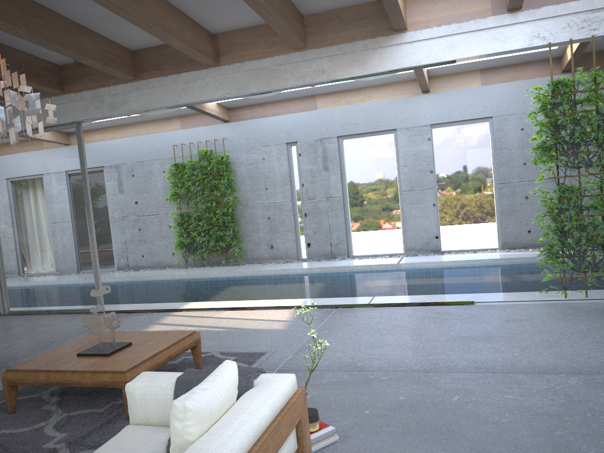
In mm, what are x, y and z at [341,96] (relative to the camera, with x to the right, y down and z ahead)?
(788, -2613, 10510)

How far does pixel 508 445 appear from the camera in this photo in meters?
2.82

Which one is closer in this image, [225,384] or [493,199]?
[225,384]

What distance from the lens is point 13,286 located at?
26.4 feet

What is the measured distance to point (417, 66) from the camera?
589cm

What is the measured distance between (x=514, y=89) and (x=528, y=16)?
14.1ft

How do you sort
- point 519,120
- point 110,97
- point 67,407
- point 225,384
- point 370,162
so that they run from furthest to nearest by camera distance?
1. point 370,162
2. point 519,120
3. point 110,97
4. point 67,407
5. point 225,384

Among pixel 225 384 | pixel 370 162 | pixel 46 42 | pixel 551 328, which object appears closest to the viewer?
pixel 225 384

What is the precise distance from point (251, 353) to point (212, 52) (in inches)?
146

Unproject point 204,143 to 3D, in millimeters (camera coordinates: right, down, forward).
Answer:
(-2114, -1819, 11398)

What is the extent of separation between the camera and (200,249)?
37.4ft

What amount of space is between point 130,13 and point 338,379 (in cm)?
379

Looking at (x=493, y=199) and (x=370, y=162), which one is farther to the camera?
(x=370, y=162)

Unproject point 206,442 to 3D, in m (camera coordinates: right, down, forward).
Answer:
(-0.38, 0.85, 2.06)

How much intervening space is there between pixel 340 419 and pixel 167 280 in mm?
7809

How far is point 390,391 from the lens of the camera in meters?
3.69

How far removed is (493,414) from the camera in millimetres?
3191

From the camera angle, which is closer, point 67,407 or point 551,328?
point 67,407

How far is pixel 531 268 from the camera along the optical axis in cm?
808

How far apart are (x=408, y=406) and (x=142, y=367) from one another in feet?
6.15

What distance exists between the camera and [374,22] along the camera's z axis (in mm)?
5903

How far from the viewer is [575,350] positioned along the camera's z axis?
415 cm

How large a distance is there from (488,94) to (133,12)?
22.5 ft
